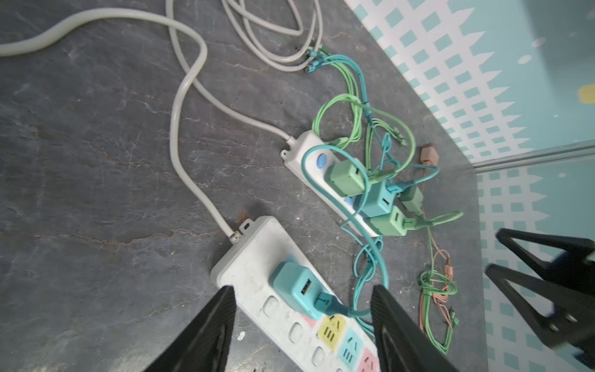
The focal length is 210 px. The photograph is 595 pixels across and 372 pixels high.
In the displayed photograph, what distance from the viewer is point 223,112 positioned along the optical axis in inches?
9.36

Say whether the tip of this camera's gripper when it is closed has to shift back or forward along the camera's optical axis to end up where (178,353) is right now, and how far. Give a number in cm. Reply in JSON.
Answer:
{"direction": "back", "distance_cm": 3.5}

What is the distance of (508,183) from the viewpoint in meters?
0.74

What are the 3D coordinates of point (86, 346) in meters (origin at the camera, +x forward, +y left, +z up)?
(0.151, 0.155, -0.113)

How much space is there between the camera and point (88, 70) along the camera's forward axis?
0.17 metres

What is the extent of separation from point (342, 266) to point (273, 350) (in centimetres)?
13.5

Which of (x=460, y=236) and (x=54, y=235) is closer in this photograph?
(x=54, y=235)

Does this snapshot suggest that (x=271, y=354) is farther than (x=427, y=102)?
No

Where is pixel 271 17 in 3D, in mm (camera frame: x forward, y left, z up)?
(301, 43, 219)

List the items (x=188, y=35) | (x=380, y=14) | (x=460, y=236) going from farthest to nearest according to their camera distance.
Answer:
1. (x=460, y=236)
2. (x=380, y=14)
3. (x=188, y=35)

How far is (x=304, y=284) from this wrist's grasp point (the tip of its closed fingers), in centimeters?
9.2

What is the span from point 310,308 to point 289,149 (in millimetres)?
172

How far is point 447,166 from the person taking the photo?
0.62 m

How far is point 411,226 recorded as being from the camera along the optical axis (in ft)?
0.90

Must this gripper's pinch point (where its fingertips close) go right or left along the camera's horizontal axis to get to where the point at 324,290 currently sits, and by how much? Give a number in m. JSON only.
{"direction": "right", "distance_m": 0.022}

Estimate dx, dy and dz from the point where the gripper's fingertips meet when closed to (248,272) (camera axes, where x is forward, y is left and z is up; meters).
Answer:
(0.102, 0.049, -0.031)

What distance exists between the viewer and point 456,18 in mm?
438

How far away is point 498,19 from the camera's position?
1.395 feet

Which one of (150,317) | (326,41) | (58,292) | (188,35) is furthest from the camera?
(326,41)

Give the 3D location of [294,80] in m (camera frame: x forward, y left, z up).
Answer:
(0.309, 0.010, 0.138)

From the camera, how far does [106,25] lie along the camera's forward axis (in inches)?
7.32

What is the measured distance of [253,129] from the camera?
256mm

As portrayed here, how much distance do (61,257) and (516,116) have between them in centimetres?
94.2

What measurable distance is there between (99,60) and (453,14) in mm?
598

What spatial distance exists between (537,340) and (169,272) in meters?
0.90

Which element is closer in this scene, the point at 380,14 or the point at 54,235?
the point at 54,235
